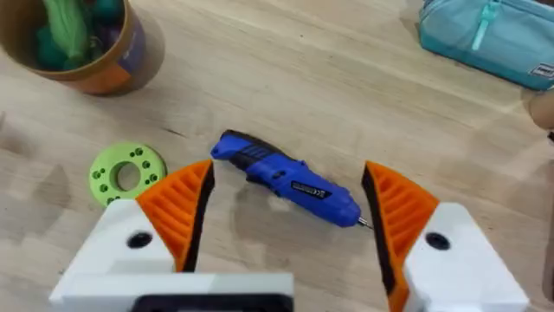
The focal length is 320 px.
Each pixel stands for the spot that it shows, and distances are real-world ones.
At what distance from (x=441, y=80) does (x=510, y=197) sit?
0.629 ft

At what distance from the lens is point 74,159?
41.2 centimetres

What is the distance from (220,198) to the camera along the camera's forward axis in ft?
1.372

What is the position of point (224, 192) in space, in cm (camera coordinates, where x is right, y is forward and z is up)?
(-7.4, 42.0, -5.5)

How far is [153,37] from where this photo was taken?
0.443m

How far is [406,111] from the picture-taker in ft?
1.486

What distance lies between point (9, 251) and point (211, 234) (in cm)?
24.6

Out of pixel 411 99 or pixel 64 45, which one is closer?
pixel 64 45

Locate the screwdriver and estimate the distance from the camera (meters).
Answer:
(290, 177), 0.386 meters

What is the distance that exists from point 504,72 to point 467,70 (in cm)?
4.7

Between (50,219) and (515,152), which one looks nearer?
(50,219)

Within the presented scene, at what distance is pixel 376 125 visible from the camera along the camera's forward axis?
1.467 feet

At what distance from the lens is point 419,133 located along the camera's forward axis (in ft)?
1.475

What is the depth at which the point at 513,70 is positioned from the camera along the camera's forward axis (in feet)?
1.448

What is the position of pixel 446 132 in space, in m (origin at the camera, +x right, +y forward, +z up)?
(0.237, 0.452, 0.028)

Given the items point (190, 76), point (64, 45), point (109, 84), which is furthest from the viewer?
point (190, 76)

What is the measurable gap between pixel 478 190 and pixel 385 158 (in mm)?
139

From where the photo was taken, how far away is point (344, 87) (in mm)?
452
